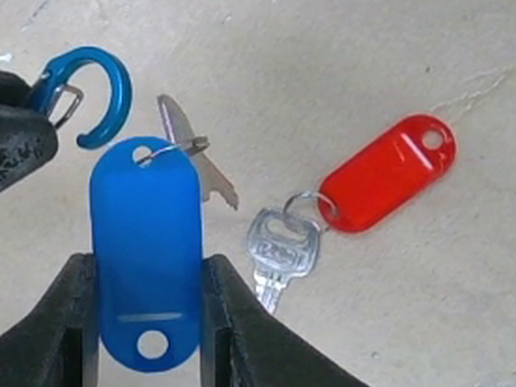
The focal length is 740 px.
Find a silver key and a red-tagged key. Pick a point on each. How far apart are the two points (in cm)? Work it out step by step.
Silver key: pixel (283, 242), depth ≈ 25.4 cm
Red-tagged key: pixel (412, 154), depth ≈ 23.7 cm
Difference in the image plane ≈ 4.9 cm
Depth difference = 25.4 - 23.7 = 1.7 cm
Total distance = √(difference in the image plane² + depth difference²) = √(4.9² + 1.7²) = 5.2 cm
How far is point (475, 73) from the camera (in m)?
0.232
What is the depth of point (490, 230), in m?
0.235
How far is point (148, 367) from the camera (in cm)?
15.1
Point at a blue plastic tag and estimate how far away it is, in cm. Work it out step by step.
Location: (146, 208)
Edges: (145, 139), (145, 371)
Apparent size = 371 - 139 = 232 px
Real size ≈ 4.7 cm
Depth = focal length × real size / apparent size = 740 × 4.7 / 232 = 15.0 cm
